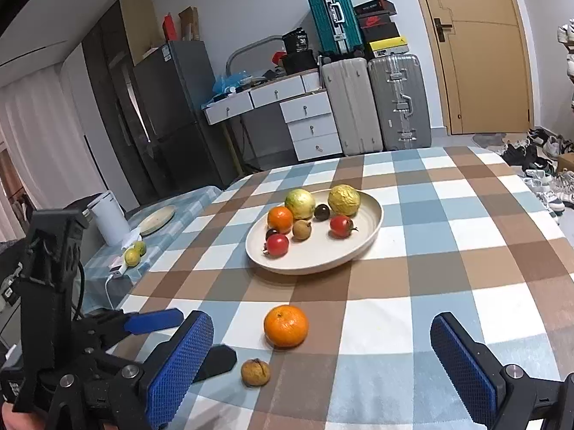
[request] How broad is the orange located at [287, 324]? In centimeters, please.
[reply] Probably around 4.1 centimeters.
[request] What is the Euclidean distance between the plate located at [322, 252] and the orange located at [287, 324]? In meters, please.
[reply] approx 0.137 meters
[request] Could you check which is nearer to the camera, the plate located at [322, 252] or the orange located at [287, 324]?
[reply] Pretty sure it's the orange.
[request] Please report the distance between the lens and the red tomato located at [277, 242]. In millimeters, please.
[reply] Approximately 350 millimeters.
